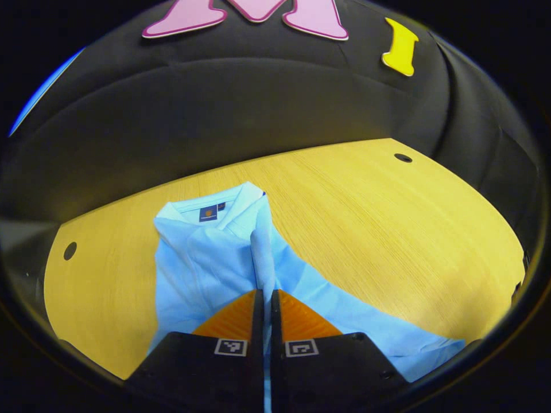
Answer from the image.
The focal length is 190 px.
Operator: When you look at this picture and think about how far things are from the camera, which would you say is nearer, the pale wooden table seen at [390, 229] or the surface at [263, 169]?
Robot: the pale wooden table seen at [390, 229]
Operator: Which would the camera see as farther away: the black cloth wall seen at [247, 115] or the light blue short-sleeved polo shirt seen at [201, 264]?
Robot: the black cloth wall
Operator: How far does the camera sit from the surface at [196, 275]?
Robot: 17.3 cm
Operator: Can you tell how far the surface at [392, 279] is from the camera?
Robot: 16.5 cm
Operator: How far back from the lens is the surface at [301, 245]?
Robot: 21.4 cm
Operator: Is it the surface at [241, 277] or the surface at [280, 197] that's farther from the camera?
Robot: the surface at [280, 197]
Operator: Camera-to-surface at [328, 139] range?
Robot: 38.8 cm
